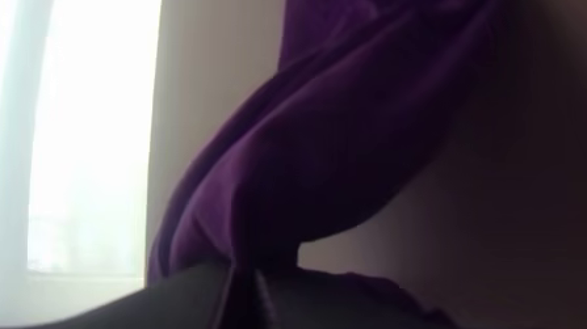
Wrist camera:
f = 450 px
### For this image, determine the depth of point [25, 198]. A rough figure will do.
0.56 m

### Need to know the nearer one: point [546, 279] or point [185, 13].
Point [546, 279]

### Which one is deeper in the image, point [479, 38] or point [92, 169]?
Point [92, 169]

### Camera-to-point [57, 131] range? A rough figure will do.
0.59 m

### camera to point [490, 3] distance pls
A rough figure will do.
0.18 m

